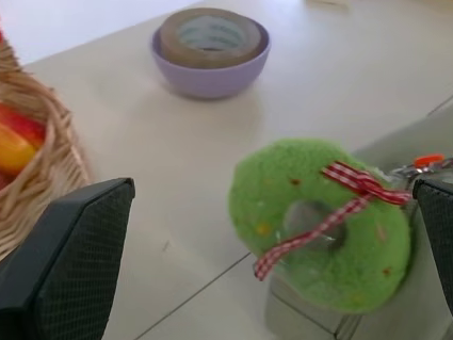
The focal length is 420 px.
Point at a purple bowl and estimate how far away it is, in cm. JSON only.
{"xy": [220, 82], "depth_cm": 43.3}
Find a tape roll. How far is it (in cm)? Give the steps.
Position in the image: (203, 38)
Endpoints: (160, 38), (263, 38)
Size in pixels = 263 - 160 = 103 px
Actual size ≈ 11.0 cm
Depth = focal length × actual size / size in pixels = 420 × 11.0 / 103 = 44.9 cm
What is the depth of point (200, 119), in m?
0.44
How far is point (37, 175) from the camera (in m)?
0.25
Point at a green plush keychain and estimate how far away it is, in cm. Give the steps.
Position in the image: (350, 274)
Endpoints: (232, 181), (407, 262)
Size in pixels = √((407 - 232)² + (262 - 181)²) = 193 px
Actual size ≈ 7.0 cm
Depth = focal length × actual size / size in pixels = 420 × 7.0 / 193 = 15.2 cm
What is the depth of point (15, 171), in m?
0.29
